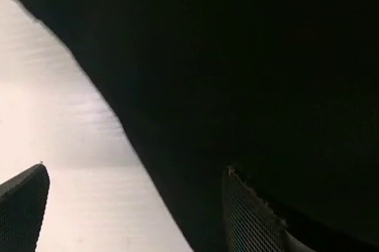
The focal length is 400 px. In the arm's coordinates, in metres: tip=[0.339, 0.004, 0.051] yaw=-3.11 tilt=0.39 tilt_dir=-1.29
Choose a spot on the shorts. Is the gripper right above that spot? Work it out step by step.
Shorts: pixel (280, 32)
Going straight down, the gripper lands at: (144, 121)
Error right in the picture: about 0.055 m
Error up in the picture: about 0.044 m
Picture right, in the arm's axes = (cos(yaw), sin(yaw)) = (cos(-3.11), sin(-3.11)) = (-1.000, -0.032)
Picture up, in the arm's axes = (-sin(yaw), cos(yaw)) = (0.032, -1.000)
Move = error right * picture right + error up * picture up = 0.055 * (-1.000, -0.032) + 0.044 * (0.032, -1.000) = (-0.054, -0.046) m
New position = tip + move = (0.339, 0.004) + (-0.054, -0.046) = (0.285, -0.042) m
Distance to move = sqrt((-0.054)^2 + (-0.046)^2) = 0.071 m
Lined up (within 0.02 m)? 0.071 >= 0.02, so no
